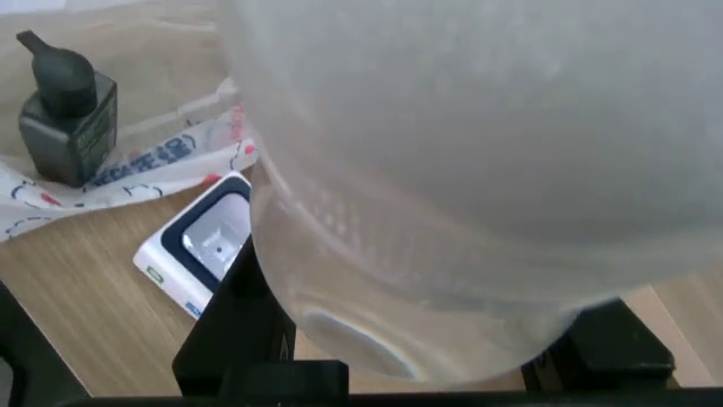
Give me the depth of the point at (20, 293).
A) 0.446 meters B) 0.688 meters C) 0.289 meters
C) 0.289 meters
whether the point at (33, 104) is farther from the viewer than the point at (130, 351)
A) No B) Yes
A) No
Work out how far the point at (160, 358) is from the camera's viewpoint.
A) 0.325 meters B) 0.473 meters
A) 0.325 meters
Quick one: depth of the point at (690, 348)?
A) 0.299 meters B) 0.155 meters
A) 0.299 meters
